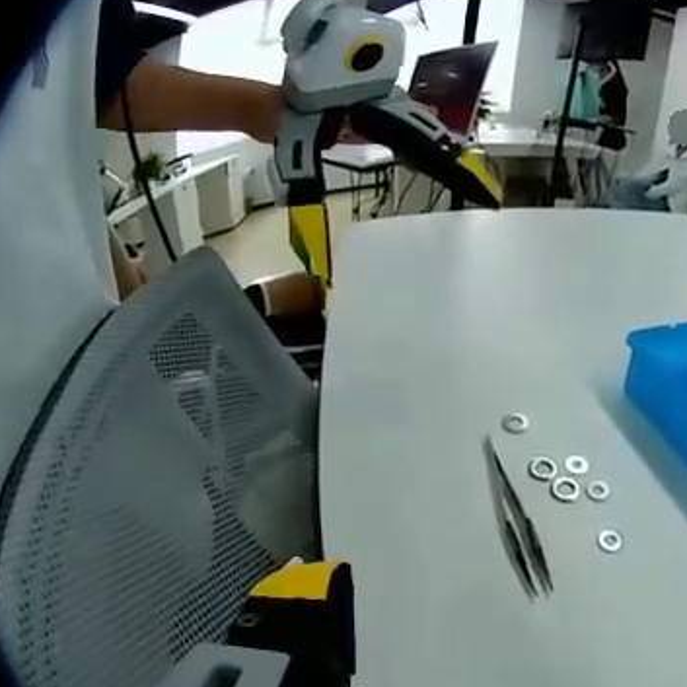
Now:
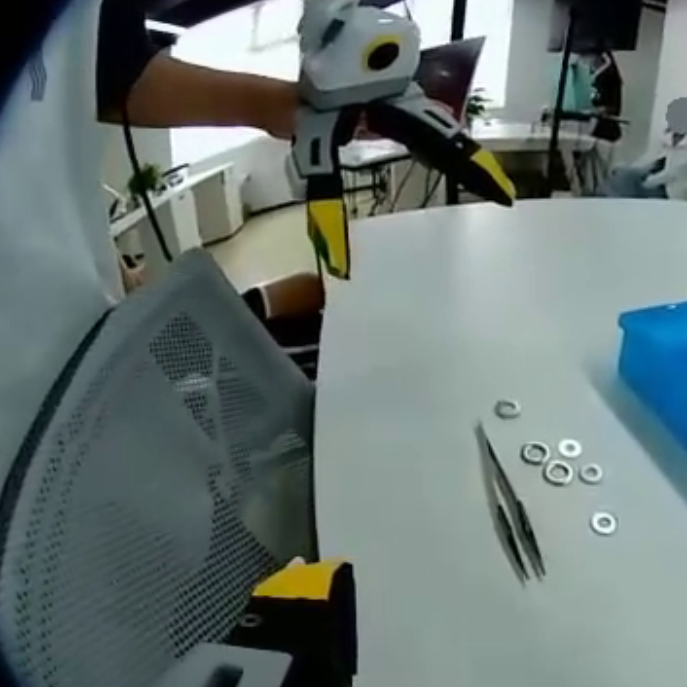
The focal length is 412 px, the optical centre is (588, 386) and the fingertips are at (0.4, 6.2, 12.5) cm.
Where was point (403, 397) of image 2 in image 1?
[409, 407]
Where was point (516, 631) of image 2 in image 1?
[524, 646]
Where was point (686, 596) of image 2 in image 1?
out of view
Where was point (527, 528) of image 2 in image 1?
[536, 545]
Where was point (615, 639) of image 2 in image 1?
[621, 654]
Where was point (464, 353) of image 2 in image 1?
[469, 364]
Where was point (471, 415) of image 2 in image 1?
[479, 429]
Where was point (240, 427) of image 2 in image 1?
[237, 426]
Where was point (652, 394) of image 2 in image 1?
[657, 412]
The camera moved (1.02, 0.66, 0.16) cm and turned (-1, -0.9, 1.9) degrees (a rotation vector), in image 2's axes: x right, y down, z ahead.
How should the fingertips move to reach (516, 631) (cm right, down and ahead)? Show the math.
Match in image 1: (524, 646)
Lens distortion: large, but it mostly cancels out here
Without the rotation = (524, 646) rotated by (1, 0.9, -1.9) degrees = (540, 637)
Disparity in x = 540 - 516 = 24 px
Pixels from centre = 540 - 588 = -48 px
Depth = (focal length * move right - pixels from centre * move ahead) / disparity = (412 * 1.02 - (-48) * 0.16) / 24 = (420.24 - (-7.68)) / 24 = 427.92 / 24 = 17.8 cm
Right of the camera: about -3.6 cm
Down from the camera: about 12.3 cm
From the fingertips = (right, down, depth) - fingertips = (-3.6, 12.3, 17.8) - (0.4, 6.2, 12.5) = (-4.0, 6.1, 5.3) cm
If I closed now, would that point be between the fingertips? no
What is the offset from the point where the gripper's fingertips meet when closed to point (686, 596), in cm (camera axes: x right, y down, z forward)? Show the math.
Match in image 1: out of view, so can't triangulate
Depth: about 20.1 cm
Right of the camera: about 5.3 cm
Down from the camera: about 11.5 cm
From the fingertips = (right, down, depth) - fingertips = (5.3, 11.5, 20.1) - (0.4, 6.2, 12.5) = (4.9, 5.3, 7.6) cm
If I closed now, would that point be between the fingertips? no
